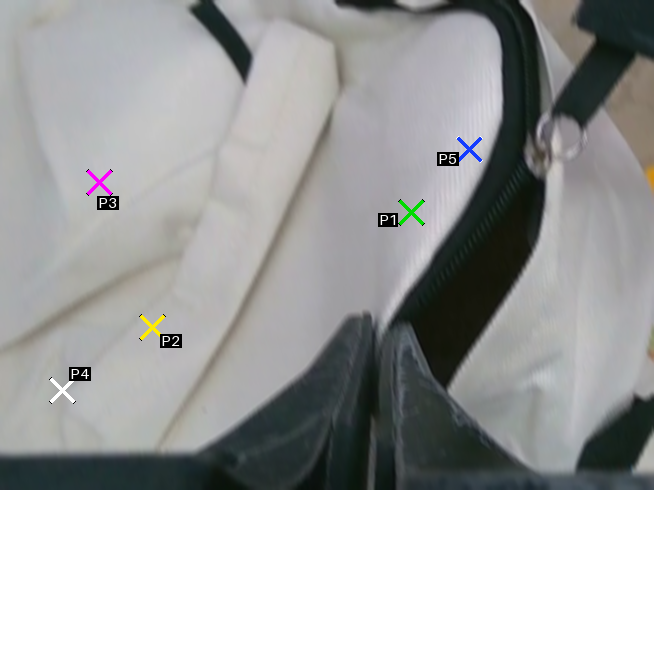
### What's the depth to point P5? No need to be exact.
18 centimetres

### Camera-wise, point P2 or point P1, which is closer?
point P1

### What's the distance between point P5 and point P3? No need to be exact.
22 centimetres

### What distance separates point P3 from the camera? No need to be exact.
33 centimetres

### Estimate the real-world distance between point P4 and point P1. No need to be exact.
24 centimetres

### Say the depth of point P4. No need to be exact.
34 centimetres

